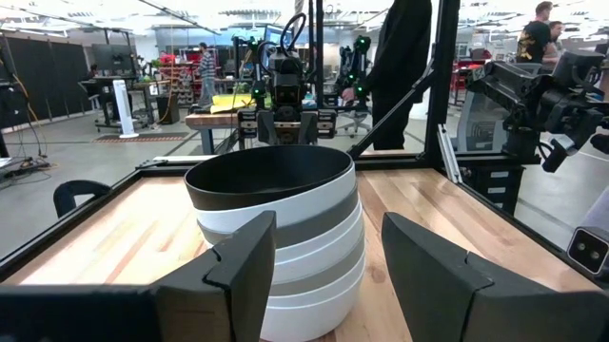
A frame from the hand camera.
With respect to the fingers, the black bowl at pixel [269, 178] is located on the left.
The forward offset of the black bowl at pixel [269, 178] from the gripper's fingertips along the approach axis is 9.6 inches.
